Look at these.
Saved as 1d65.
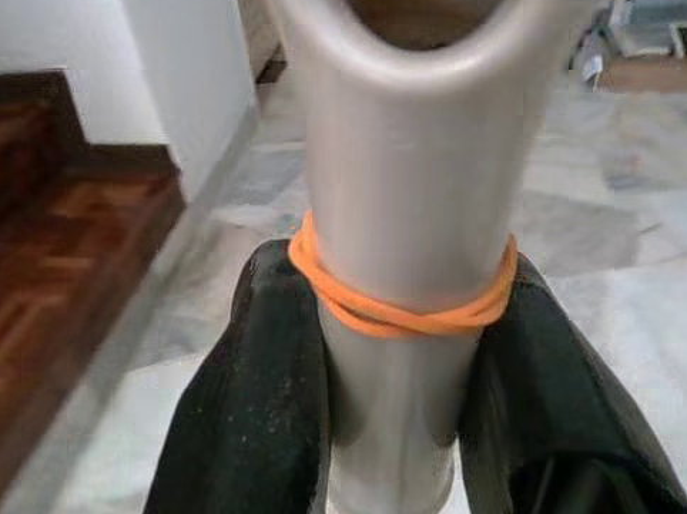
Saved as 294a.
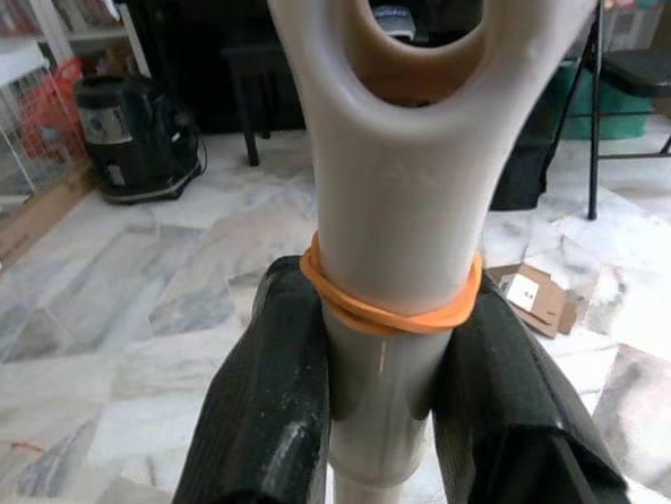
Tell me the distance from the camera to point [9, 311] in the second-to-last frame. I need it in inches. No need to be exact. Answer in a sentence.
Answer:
The range from the camera to point [9, 311] in the second-to-last frame is 37 inches.
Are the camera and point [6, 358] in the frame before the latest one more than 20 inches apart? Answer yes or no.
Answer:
Yes.
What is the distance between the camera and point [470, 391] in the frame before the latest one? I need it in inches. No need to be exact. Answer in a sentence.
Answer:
Looking through the camera, point [470, 391] in the frame before the latest one is about 3 inches away.
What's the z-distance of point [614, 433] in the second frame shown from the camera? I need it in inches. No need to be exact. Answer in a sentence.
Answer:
The distance from the camera to point [614, 433] in the second frame shown is 33 inches.
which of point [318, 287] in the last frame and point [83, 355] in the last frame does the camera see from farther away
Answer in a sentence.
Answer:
Depth comparison of point [318, 287] in the last frame and point [83, 355] in the last frame: the farther is point [83, 355] in the last frame.
